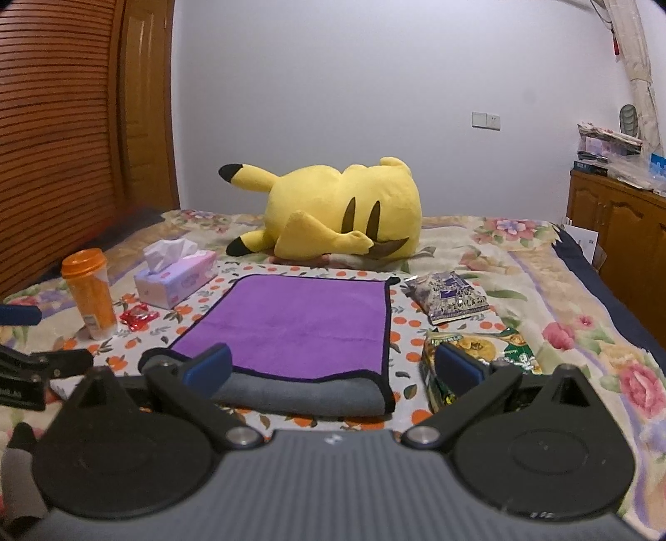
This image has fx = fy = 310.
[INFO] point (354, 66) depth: 1.5 m
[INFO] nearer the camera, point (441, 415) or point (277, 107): Point (441, 415)
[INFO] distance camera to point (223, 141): 1.8 m
